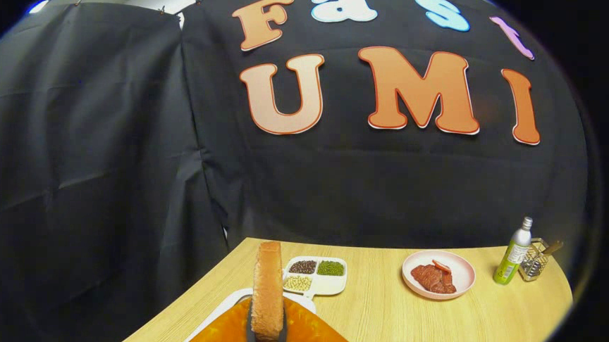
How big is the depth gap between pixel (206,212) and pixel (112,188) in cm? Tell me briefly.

Roughly 35.8 cm farther from the camera.

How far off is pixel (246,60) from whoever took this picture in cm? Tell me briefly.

82.8 cm or so.

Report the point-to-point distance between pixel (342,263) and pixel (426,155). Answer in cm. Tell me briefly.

Around 45.0 cm, point to point.

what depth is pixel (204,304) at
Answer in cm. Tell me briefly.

Its depth is about 39.8 cm.

